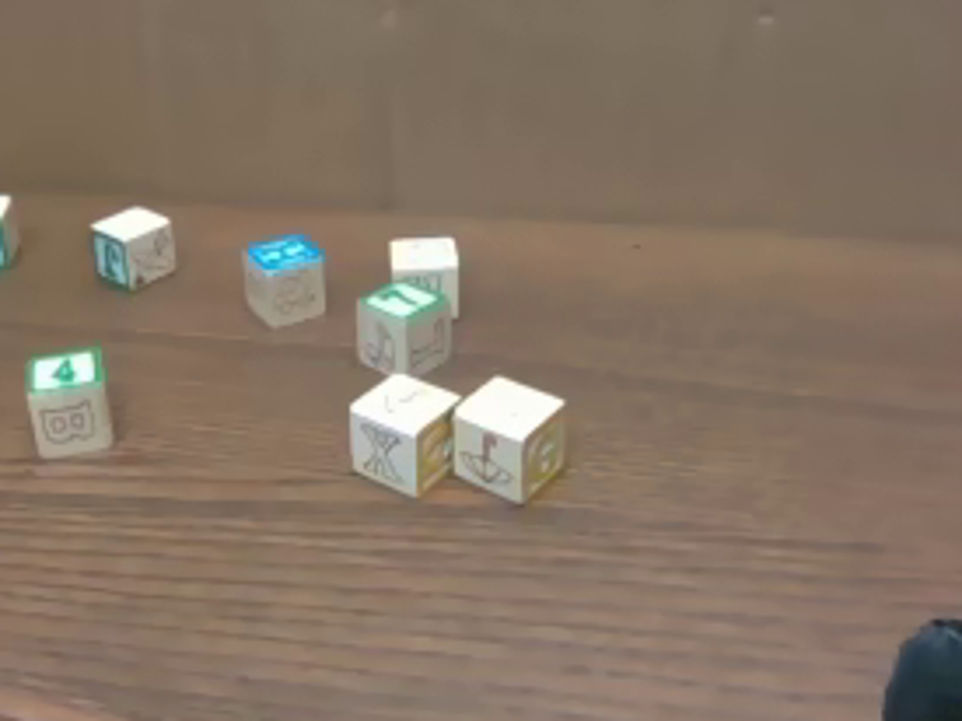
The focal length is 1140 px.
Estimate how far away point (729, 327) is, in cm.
50.7
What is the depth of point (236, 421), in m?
0.46
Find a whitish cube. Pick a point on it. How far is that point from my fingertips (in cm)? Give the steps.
Where the fingertips would meet: at (347, 680), depth ~ 9.5 cm
Whitish cube: at (404, 411), depth ~ 40.7 cm
Forward = object depth - fingertip depth = 40.7 - 9.5 = 31.2 cm
Right of the fingertips ~ 2.0 cm
Down from the fingertips ~ 1.8 cm
Total distance = sqrt(forward**2 + right**2 + down**2) = sqrt(31.2**2 + 2.0**2 + 1.8**2) = 31.3 cm
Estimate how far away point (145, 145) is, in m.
0.68
